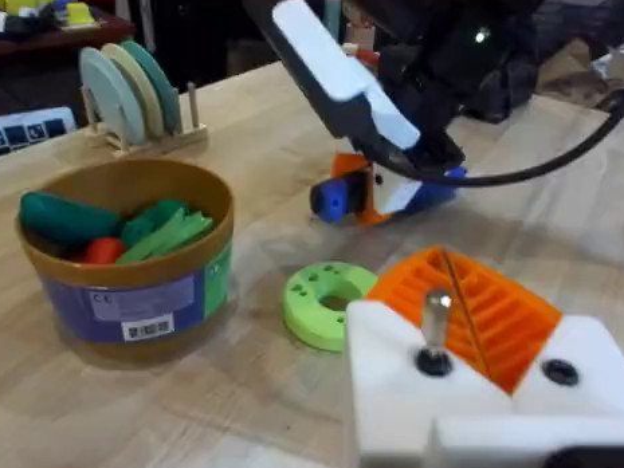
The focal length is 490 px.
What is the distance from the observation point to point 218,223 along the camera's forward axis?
1.271ft

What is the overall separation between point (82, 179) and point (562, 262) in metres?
0.445

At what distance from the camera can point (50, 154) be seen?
0.596m

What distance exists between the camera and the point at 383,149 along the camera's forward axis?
0.388 metres

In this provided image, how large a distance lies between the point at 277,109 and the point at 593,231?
0.469 meters

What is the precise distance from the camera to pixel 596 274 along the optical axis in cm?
47.0

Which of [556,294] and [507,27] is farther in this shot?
[556,294]

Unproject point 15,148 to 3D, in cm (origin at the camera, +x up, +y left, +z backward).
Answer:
(24.6, 85.1, -143.4)

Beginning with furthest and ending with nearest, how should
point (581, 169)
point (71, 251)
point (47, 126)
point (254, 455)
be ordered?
point (47, 126) → point (581, 169) → point (71, 251) → point (254, 455)

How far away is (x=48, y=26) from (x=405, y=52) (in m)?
1.055

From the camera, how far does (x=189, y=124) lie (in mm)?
679

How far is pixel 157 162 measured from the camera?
39.5cm

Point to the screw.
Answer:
(435,323)

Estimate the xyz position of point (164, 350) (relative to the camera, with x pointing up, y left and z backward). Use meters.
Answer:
(-0.082, 0.103, -0.344)

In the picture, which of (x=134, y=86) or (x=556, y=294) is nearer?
(x=556, y=294)

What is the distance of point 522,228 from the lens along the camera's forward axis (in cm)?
53.0

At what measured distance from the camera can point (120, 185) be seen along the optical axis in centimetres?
39.6

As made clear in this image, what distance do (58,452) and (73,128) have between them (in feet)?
4.609
